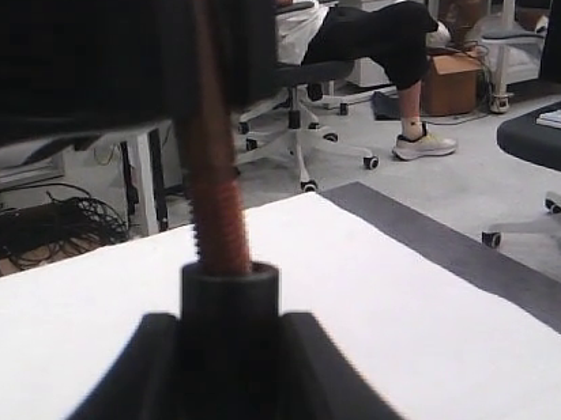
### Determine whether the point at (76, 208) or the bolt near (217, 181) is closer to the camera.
Going with the bolt near (217, 181).

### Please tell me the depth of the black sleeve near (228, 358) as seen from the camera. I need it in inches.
Estimated at 4.3 in.

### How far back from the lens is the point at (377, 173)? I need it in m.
Looks like 2.828 m.

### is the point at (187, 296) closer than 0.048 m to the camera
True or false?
False.

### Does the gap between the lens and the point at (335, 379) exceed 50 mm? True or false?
True.

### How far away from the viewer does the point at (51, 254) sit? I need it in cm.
195.0 cm from the camera.

